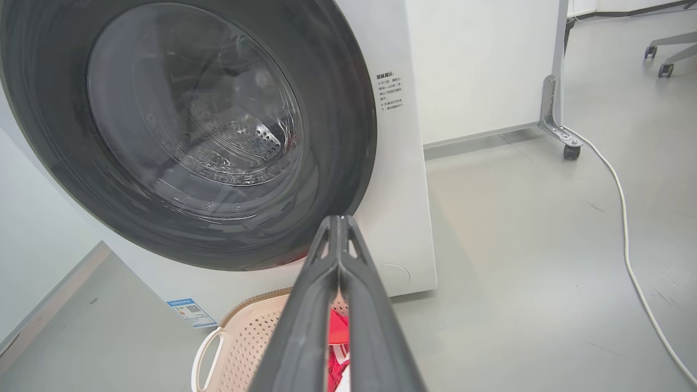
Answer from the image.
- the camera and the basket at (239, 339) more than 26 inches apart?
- Nope
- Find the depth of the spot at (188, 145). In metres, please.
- 0.440 metres
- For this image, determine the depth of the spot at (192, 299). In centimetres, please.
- 56.1 centimetres
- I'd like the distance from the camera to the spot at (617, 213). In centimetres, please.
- 63.3 centimetres
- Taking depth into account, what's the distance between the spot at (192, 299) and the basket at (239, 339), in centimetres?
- 15.9 centimetres
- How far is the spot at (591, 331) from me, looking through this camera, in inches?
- 17.0 inches
